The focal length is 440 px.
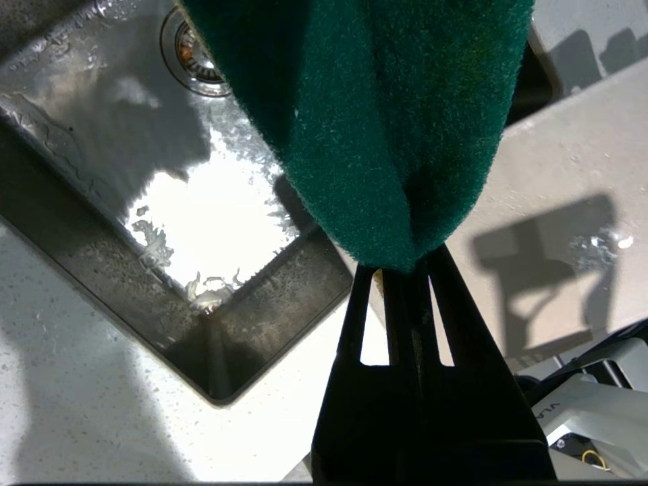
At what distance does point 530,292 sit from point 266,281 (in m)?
0.35

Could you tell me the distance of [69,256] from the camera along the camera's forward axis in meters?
0.41

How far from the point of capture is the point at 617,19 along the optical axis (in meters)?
0.50

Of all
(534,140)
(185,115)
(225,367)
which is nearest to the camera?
(534,140)

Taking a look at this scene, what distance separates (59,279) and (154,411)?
0.14m

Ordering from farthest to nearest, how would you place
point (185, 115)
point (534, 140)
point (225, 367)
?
point (185, 115) → point (225, 367) → point (534, 140)

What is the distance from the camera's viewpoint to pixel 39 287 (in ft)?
1.19

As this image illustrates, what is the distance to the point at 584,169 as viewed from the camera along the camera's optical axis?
36.2 cm

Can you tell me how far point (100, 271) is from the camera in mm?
442

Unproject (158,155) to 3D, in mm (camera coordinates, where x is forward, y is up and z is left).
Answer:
(586, 111, 210)

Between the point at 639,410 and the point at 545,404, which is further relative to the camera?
the point at 545,404

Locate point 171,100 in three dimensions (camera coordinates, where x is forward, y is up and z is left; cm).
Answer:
(58.3, 18.1, 19.3)

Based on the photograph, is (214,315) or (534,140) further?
(214,315)

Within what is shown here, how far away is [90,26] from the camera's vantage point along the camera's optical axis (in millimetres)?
546

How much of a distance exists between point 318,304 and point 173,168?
281 millimetres

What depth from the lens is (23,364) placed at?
36.7 cm

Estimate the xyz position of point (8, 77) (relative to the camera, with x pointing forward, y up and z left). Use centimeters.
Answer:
(53.3, 18.6, 35.3)

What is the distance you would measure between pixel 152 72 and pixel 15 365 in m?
0.37

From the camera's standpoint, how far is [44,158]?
552 millimetres

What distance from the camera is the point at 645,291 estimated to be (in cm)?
37.9

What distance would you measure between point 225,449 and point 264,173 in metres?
0.35

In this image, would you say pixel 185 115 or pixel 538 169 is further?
pixel 185 115

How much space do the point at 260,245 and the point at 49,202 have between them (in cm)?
24.9
